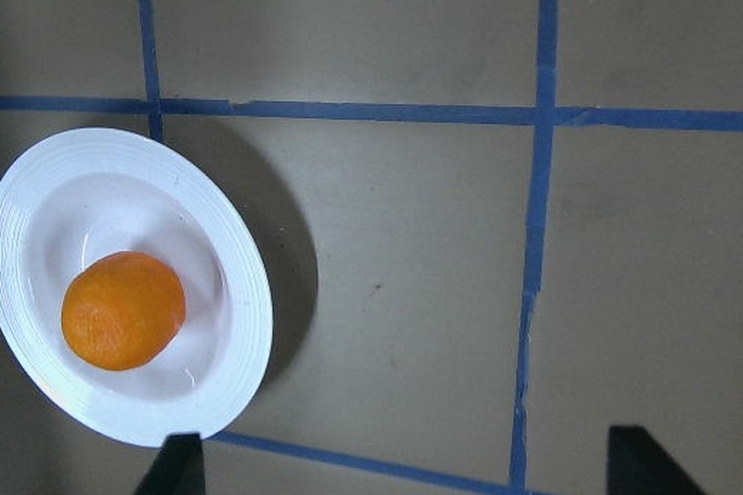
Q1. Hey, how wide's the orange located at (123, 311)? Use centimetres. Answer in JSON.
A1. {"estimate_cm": 7.7}

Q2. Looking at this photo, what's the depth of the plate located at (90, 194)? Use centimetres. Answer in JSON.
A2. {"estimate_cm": 44.2}

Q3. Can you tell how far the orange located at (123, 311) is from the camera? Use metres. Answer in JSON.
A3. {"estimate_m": 0.396}

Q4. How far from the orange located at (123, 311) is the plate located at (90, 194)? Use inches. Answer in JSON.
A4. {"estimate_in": 3.6}

